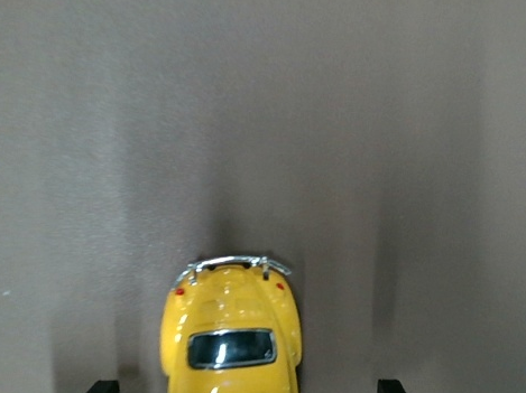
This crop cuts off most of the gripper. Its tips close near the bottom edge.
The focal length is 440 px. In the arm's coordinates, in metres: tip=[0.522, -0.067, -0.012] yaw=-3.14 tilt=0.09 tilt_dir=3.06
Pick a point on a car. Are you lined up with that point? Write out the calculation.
Car: pixel (232, 387)
Spot straight below the gripper: (249, 388)
Offset right in the picture: about -0.006 m
Offset up in the picture: about 0.019 m
Picture right, in the arm's axes = (cos(yaw), sin(yaw)) = (cos(-3.14), sin(-3.14)) = (-1.000, -0.002)
Picture up, in the arm's axes = (-sin(yaw), cos(yaw)) = (0.002, -1.000)
Move = offset right * picture right + offset up * picture up = -0.006 * (-1.000, -0.002) + 0.019 * (0.002, -1.000) = (0.006, -0.019) m
Goal = tip + move = (0.522, -0.067) + (0.006, -0.019) = (0.528, -0.086) m
Distance to move = sqrt(0.006^2 + (-0.019)^2) = 0.01992 m
Lined up (within 0.02 m)? 0.01992 < 0.02, so yes
